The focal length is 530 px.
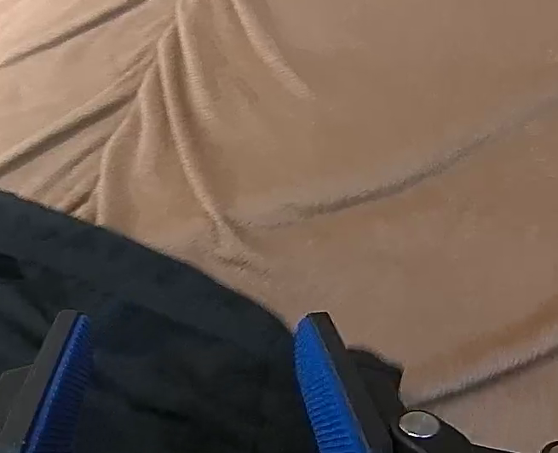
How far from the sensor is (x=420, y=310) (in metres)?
0.197

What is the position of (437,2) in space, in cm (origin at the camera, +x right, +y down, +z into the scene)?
(8.6, -11.4, 26.1)

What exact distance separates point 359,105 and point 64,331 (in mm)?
180

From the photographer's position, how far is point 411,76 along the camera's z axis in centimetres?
24.4

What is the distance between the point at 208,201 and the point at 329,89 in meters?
0.078

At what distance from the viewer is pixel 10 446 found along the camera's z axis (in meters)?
0.069

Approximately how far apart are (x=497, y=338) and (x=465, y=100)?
107 mm

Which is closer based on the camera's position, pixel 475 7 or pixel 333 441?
pixel 333 441

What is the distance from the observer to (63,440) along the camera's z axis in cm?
8.3

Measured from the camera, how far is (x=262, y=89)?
10.21 inches

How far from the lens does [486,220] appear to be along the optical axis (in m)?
0.206

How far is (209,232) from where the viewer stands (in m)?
0.231

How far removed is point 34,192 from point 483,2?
0.837ft

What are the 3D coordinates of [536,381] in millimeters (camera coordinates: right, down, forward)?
(94, 55, 176)

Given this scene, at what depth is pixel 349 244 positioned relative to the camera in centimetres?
21.5

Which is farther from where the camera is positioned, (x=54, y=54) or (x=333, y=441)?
(x=54, y=54)

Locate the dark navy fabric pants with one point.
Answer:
[169,412]

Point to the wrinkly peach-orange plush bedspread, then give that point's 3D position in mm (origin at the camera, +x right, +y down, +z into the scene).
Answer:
[368, 43], at (46, -89, 259)

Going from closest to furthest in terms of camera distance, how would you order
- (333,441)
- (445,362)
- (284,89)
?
(333,441)
(445,362)
(284,89)
